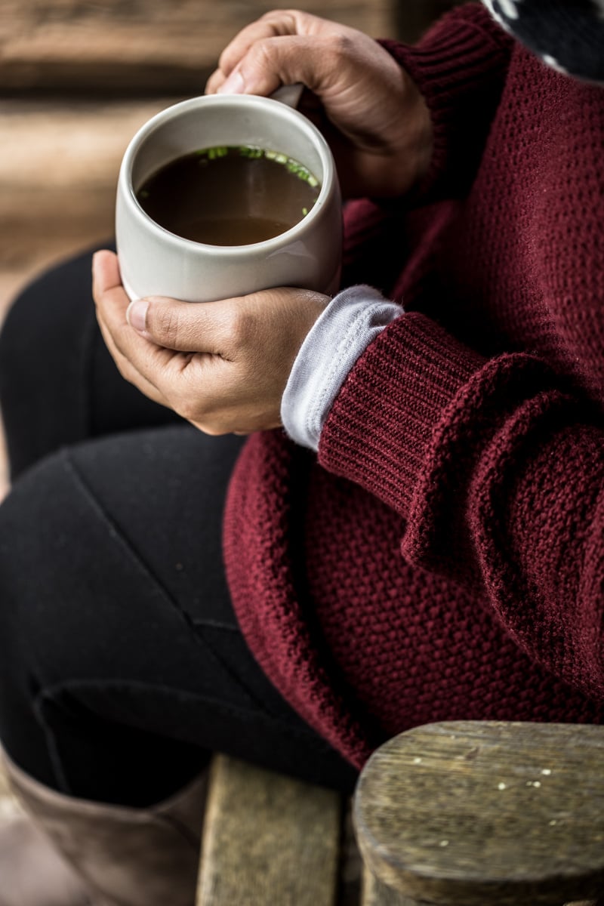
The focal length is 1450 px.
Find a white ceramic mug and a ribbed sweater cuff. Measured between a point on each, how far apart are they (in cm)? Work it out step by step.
White ceramic mug: at (226, 263), depth ≈ 60.7 cm
Ribbed sweater cuff: at (395, 407), depth ≈ 63.1 cm
Offset in the image plane ≈ 9.3 cm
Depth offset = 63.1 − 60.7 = 2.4 cm
Distance = √(offset in the image plane² + depth offset²) = √(9.3² + 2.4²) = 9.6 cm
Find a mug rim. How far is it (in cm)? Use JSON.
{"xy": [227, 103], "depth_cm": 64.4}
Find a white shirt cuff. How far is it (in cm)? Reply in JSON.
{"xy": [331, 358], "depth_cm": 63.4}
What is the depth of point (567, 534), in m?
0.591
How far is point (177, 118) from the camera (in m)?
0.644
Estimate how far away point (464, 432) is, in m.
0.606
